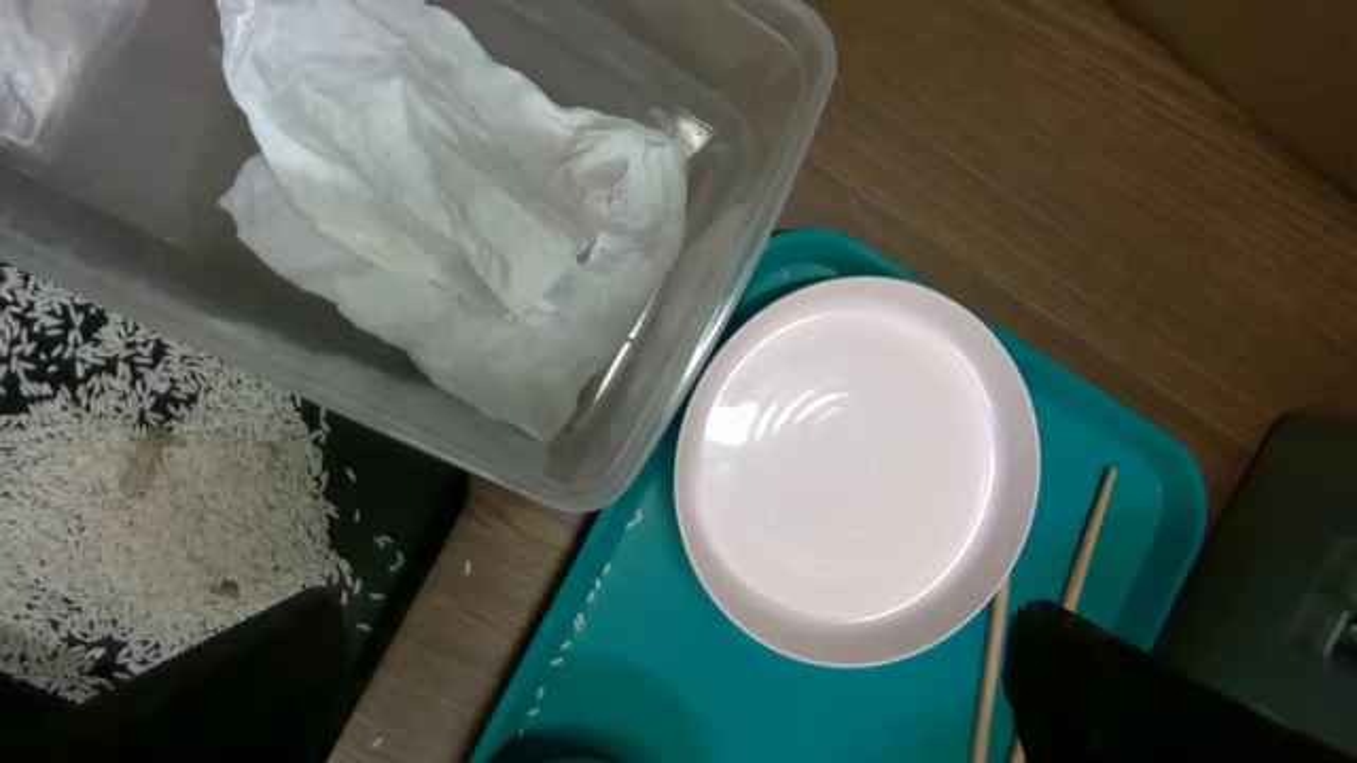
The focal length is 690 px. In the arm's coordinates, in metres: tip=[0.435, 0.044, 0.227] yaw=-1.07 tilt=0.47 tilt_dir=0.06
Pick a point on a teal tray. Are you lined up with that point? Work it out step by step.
Teal tray: at (647, 687)
Going straight down, the gripper lands at: (590, 474)
Error right in the image ≈ 0.037 m
Error up in the image ≈ -0.122 m
Image right, in the arm's axes = (cos(yaw), sin(yaw)) = (cos(-1.07), sin(-1.07)) = (0.480, -0.877)
Image up, in the arm's axes = (-sin(yaw), cos(yaw)) = (0.877, 0.480)
Move = error right × image right + error up × image up = 0.037 × (0.480, -0.877) + (-0.122) × (0.877, 0.480) = (-0.089, -0.091) m
Target = tip + move = (0.435, 0.044) + (-0.089, -0.091) = (0.346, -0.047) m
Length of the move = √((-0.089)² + (-0.091)²) = 0.127 m
Lined up (within 0.02 m)? 0.127 ≥ 0.02, so no
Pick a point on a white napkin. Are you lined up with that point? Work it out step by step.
White napkin: at (459, 204)
Going straight down, the gripper lands at: (590, 474)
Error right in the image ≈ -0.045 m
Error up in the image ≈ 0.093 m
Image right, in the arm's axes = (cos(yaw), sin(yaw)) = (cos(-1.07), sin(-1.07)) = (0.480, -0.877)
Image up, in the arm's axes = (-sin(yaw), cos(yaw)) = (0.877, 0.480)
Move = error right × image right + error up × image up = -0.045 × (0.480, -0.877) + 0.093 × (0.877, 0.480) = (0.060, 0.084) m
Target = tip + move = (0.435, 0.044) + (0.060, 0.084) = (0.495, 0.128) m
Length of the move = √(0.060² + 0.084²) = 0.103 m
Lined up (within 0.02 m)? 0.103 ≥ 0.02, so no
